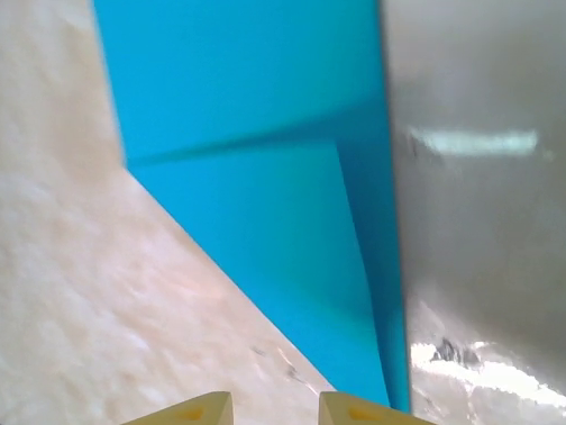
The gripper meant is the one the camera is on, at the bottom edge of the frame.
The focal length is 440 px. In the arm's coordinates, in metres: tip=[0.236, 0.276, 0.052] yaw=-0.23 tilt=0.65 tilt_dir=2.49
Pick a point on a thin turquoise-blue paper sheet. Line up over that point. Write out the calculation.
Thin turquoise-blue paper sheet: pixel (247, 74)
Going straight down, the gripper lands at: (362, 342)
Gap right in the picture: about -0.039 m
Gap up in the picture: about 0.077 m
Picture right, in the arm's axes = (cos(yaw), sin(yaw)) = (cos(-0.23), sin(-0.23)) = (0.974, -0.228)
Picture up, in the arm's axes = (-sin(yaw), cos(yaw)) = (0.228, 0.974)
Move = gap right * picture right + gap up * picture up = -0.039 * (0.974, -0.228) + 0.077 * (0.228, 0.974) = (-0.020, 0.084) m
New position = tip + move = (0.236, 0.276) + (-0.020, 0.084) = (0.216, 0.360) m
Distance to move = sqrt((-0.020)^2 + 0.084^2) = 0.086 m
Already lined up (within 0.02 m)? 0.086 >= 0.02, so no
